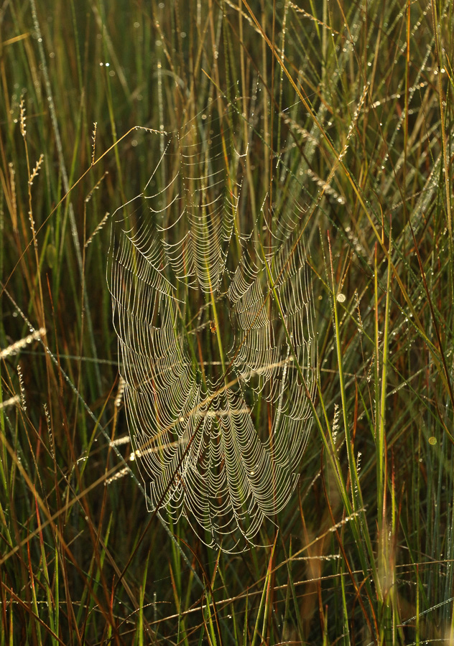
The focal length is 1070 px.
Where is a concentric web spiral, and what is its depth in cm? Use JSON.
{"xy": [212, 336], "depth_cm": 77.7}
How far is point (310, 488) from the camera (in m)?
0.75
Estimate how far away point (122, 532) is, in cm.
77.1
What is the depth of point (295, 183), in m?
0.85
